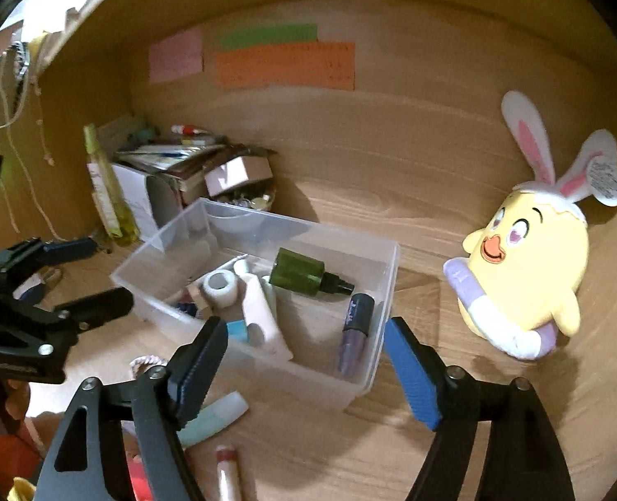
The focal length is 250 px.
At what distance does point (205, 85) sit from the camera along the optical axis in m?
0.321

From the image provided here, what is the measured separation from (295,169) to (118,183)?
283 millimetres

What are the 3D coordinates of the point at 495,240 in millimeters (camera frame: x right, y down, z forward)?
(188, -11, 205)

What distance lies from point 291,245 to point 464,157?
0.243 meters

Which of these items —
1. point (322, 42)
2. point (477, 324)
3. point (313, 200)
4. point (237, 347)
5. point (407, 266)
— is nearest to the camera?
point (237, 347)

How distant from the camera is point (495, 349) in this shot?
0.222m

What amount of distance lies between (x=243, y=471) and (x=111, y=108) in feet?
2.047

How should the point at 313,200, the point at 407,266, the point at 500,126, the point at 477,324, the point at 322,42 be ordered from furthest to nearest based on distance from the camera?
the point at 313,200 > the point at 407,266 > the point at 322,42 > the point at 500,126 > the point at 477,324

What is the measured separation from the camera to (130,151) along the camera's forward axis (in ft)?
1.060

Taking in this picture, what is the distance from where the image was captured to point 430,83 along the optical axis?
0.220 meters

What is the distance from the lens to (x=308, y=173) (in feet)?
1.175

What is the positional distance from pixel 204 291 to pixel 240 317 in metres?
0.049

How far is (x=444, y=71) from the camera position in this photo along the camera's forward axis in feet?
0.667

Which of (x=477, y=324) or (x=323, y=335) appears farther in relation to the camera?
(x=323, y=335)

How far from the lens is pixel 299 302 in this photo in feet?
0.930

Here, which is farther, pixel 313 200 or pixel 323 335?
pixel 313 200

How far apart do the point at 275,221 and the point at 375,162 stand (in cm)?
15.2

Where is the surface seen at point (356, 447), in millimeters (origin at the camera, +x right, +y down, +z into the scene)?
(41, 164, 163)

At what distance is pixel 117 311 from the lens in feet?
0.377

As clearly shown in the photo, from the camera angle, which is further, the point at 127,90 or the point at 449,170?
the point at 127,90

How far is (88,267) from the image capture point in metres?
0.315

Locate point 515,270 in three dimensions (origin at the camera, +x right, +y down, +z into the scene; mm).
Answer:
(186, 17, 171)

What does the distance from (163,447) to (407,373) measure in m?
0.086
